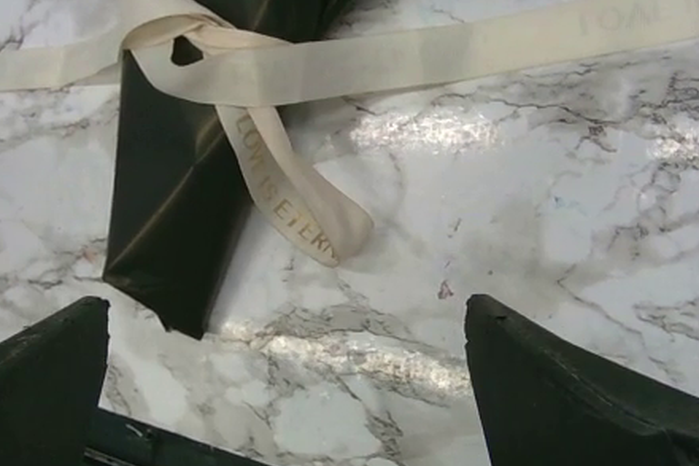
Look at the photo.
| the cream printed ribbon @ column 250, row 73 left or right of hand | Left. |
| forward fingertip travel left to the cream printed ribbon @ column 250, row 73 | 6 in. |
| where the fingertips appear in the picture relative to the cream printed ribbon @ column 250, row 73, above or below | Below. |
